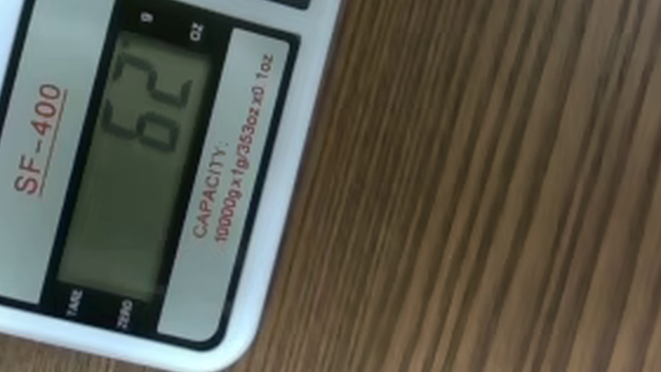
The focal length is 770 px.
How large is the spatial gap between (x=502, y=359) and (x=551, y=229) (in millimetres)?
32

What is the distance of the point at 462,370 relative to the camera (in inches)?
7.14

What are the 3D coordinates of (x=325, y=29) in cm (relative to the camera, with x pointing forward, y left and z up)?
(16.3, 0.2, 3.2)

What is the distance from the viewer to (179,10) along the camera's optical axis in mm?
153

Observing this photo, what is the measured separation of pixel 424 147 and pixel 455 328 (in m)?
0.042

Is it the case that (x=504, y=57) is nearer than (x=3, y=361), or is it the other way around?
(x=3, y=361)

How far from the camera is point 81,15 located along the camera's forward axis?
0.482 feet

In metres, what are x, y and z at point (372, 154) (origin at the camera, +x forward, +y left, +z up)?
(0.178, -0.009, 0.007)

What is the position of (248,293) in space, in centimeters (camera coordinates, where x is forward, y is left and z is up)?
(15.6, 1.7, -2.2)

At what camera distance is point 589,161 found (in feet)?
0.615

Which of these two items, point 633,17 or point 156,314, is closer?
point 156,314

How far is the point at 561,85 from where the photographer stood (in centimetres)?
18.7

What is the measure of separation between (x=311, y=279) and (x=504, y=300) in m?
0.045

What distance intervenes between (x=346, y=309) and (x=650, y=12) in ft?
0.315

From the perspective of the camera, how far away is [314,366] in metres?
0.175

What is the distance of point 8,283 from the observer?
14.2 centimetres

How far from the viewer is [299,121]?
16.1 centimetres

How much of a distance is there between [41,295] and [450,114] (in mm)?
99

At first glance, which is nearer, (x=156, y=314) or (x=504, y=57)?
(x=156, y=314)

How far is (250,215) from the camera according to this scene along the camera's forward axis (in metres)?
0.157
